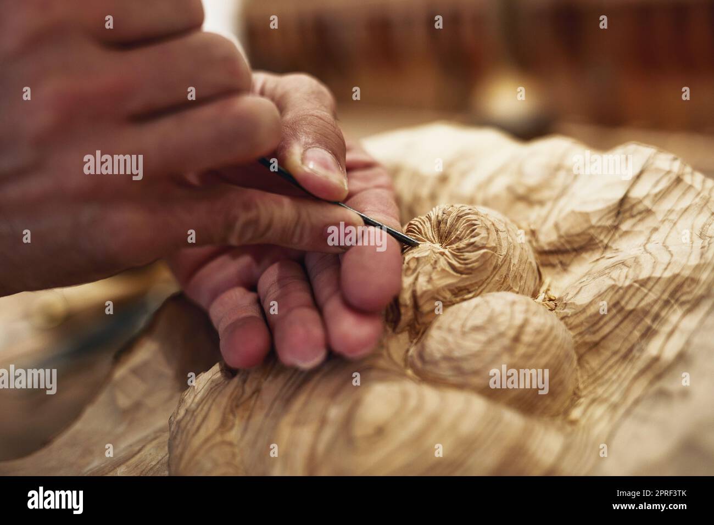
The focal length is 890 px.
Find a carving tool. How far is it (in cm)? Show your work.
Location: (345, 206)
Endpoints: (257, 160), (418, 244)
Size in the image = sqrt((418 - 257)^2 + (244 - 160)^2) = 182 px
True size: about 5.8 cm
Distance = focal length * true size / size in the image = 890 * 5.8 / 182 = 28.4 cm
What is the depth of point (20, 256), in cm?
26.7
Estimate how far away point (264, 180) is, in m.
0.326
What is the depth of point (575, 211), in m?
0.327
